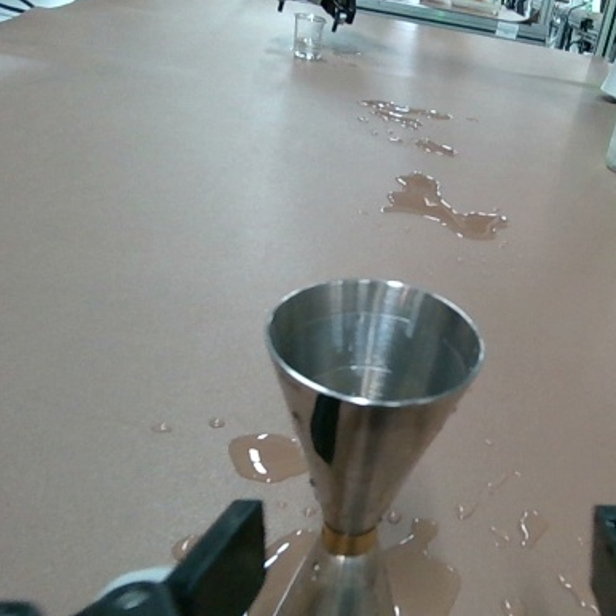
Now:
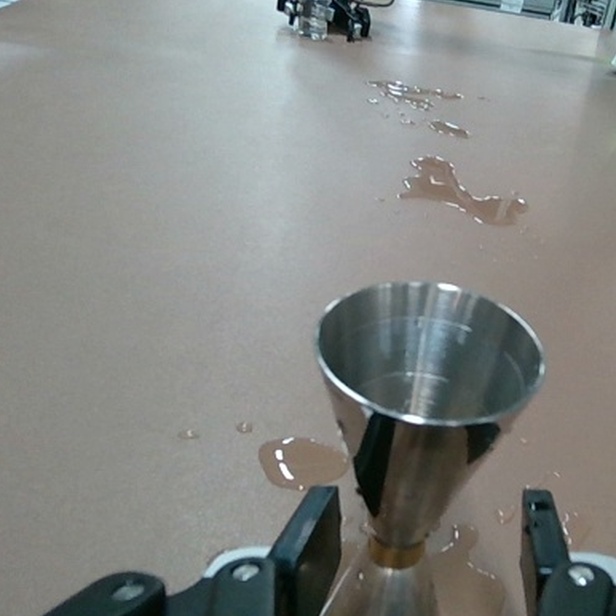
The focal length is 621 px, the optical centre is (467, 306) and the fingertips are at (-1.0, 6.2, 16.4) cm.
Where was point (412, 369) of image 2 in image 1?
[362, 363]
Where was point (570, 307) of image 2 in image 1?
[544, 318]
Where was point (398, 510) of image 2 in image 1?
[348, 495]
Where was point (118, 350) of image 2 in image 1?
[98, 347]
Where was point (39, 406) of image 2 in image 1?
[17, 398]
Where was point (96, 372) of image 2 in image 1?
[75, 368]
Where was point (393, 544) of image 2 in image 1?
[345, 531]
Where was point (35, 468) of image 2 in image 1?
[10, 455]
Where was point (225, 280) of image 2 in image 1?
[207, 284]
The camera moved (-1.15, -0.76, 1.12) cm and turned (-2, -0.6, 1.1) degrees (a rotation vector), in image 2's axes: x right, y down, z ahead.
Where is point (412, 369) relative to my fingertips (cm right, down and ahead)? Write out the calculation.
Match in image 1: (362, 363)
Lens distortion: small
Corrected for the turn = (362, 363) rotated by (2, 0.6, -1.1) degrees = (370, 343)
Disparity in x = 370 - 412 = -42 px
Pixels from centre = 370 - 467 = -97 px
Depth = (focal length * move right - pixels from centre * move ahead) / disparity = (621 * (-1.15) - (-97) * 1.12) / (-42) = (-714.15 - (-108.64)) / (-42) = -605.51 / (-42) = 14.4 cm
Right of the camera = (x - centre x) * depth / focal length = (412 - 467) * 14.4 / 621 = -1.3 cm
Down from the camera = (y - centre y) * depth / focal length = (369 - 306) * 14.4 / 621 = 1.5 cm
From the fingertips = (right, down, depth) - fingertips = (-1.3, 1.5, 14.4) - (-1.0, 6.2, 16.4) = (-0.3, -4.7, -2.0) cm
Between the fingers? no
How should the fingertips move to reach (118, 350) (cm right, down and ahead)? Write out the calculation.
Match in image 1: (98, 347)
Lens distortion: small
Corrected for the turn = (98, 347) rotated by (2, 0.6, -1.1) degrees = (108, 332)
Disparity in y = 332 - 350 = -18 px
Pixels from centre = 332 - 306 = 26 px
Depth = (focal length * move down - pixels from centre * move ahead) / disparity = (621 * (-0.76) - 26 * 1.12) / (-18) = (-471.96 - 29.12) / (-18) = -501.08 / (-18) = 27.8 cm
Right of the camera ≈ -15.8 cm
Down from the camera ≈ 2.0 cm
From the fingertips = (right, down, depth) - fingertips = (-15.8, 2.0, 27.8) - (-1.0, 6.2, 16.4) = (-14.8, -4.2, 11.4) cm
Between the fingers? no
